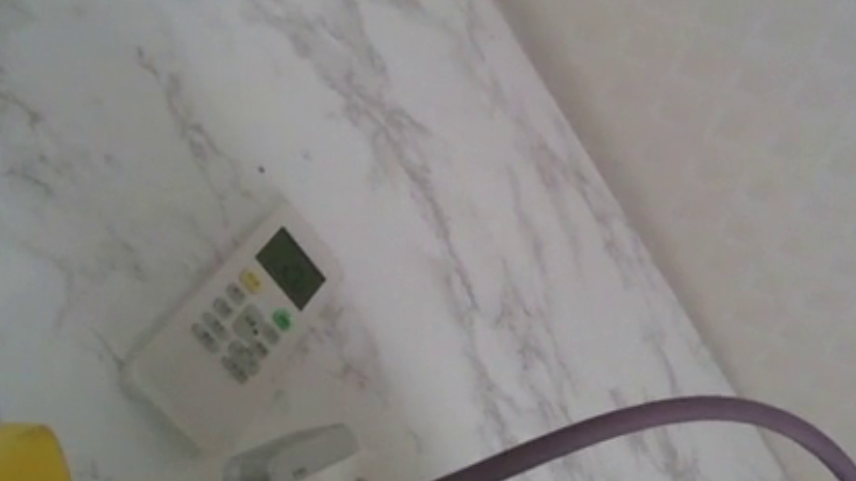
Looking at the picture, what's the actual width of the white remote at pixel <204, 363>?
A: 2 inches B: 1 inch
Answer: A
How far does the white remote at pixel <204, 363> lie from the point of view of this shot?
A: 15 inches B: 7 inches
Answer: A
